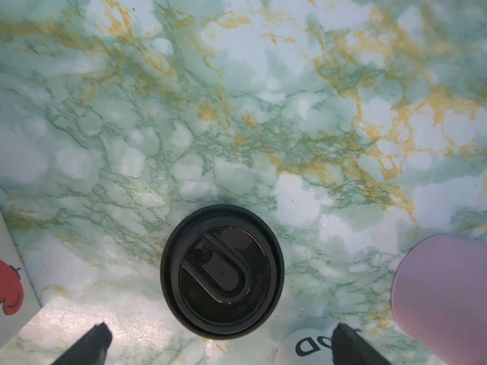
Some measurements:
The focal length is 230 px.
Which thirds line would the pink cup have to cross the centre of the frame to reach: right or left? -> Left.
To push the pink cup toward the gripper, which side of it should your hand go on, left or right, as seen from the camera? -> Right.
